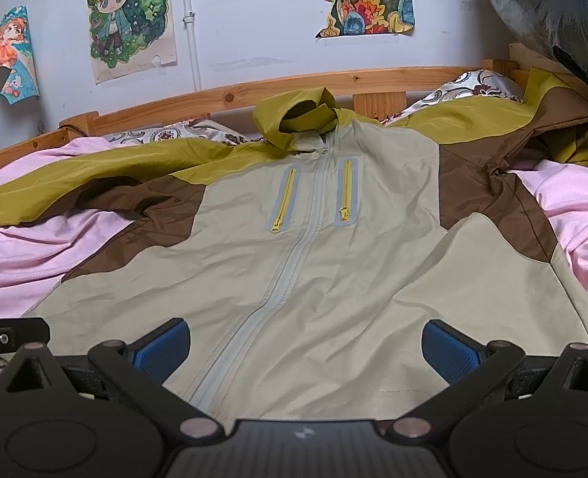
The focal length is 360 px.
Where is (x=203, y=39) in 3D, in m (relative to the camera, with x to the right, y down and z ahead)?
(-0.224, -0.482, 0.768)

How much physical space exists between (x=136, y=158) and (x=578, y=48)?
2.233 feet

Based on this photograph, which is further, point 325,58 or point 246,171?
point 325,58

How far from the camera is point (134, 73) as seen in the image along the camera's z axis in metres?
0.807

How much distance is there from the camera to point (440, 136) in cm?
50.8

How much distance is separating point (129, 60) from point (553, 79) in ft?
3.052

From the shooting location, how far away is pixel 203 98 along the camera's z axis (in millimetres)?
767

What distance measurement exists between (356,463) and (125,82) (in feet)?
3.270

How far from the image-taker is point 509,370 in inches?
2.75

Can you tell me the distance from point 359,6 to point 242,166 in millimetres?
467

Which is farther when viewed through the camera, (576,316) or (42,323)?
(576,316)

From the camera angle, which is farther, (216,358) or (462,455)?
(216,358)

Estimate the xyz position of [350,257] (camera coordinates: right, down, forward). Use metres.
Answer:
(0.062, 0.020, 0.395)

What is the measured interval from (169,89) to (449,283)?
0.820m

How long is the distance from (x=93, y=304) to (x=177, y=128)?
51.4 cm

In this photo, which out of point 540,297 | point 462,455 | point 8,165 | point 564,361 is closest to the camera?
point 462,455

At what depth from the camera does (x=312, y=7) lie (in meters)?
0.716

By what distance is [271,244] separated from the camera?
453mm

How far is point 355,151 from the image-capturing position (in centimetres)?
58.8

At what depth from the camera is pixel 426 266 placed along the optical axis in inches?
12.11

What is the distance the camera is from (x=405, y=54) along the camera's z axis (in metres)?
0.744

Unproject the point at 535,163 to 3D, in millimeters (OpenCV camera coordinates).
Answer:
(332, -104, 413)

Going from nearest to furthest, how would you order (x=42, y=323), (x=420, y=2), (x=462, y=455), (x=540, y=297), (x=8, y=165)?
(x=462, y=455)
(x=42, y=323)
(x=540, y=297)
(x=8, y=165)
(x=420, y=2)
